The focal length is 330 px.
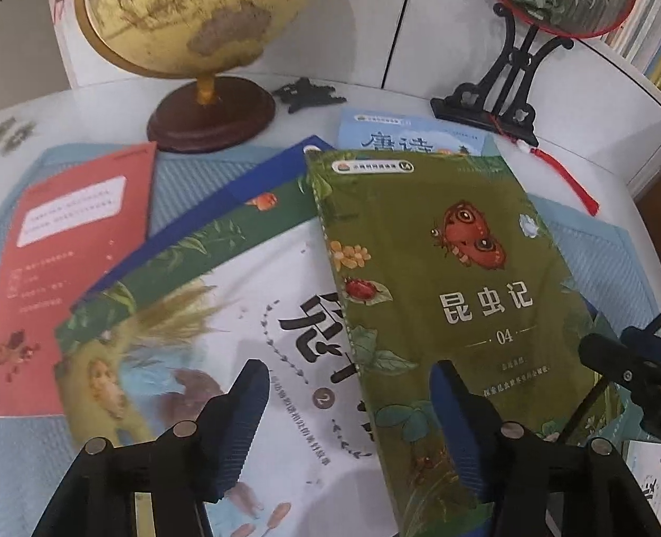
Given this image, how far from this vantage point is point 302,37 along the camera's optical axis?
0.992 ft

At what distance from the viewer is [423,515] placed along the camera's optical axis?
10.0 cm

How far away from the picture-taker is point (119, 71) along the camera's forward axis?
32.1 cm

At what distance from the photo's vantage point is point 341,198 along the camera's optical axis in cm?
17.9

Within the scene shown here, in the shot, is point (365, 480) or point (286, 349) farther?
point (286, 349)

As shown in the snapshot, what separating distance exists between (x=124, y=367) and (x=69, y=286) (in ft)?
0.268

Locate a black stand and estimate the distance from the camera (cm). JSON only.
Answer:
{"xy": [519, 62], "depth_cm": 26.1}

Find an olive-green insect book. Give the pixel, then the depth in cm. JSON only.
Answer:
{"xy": [450, 310], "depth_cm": 15.0}

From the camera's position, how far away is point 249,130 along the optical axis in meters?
0.266

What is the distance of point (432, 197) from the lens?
0.187 meters

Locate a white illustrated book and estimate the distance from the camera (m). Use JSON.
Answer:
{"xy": [203, 373], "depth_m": 0.139}

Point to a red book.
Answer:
(66, 267)

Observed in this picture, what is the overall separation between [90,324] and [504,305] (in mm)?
231

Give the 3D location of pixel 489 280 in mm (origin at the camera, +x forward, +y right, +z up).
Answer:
(161, 86, -6)

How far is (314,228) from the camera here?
0.177m

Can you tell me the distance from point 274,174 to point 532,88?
1.113 ft

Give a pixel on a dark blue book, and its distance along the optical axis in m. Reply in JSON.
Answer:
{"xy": [224, 205], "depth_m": 0.194}

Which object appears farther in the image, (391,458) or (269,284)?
(269,284)

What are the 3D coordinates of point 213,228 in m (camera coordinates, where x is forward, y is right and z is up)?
(0.180, -0.068, 0.024)

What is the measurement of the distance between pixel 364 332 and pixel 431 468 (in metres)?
0.067

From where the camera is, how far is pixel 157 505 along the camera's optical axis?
0.046 meters

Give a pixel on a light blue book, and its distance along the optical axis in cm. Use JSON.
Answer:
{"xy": [403, 136], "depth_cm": 27.0}

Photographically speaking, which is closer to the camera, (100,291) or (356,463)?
(356,463)
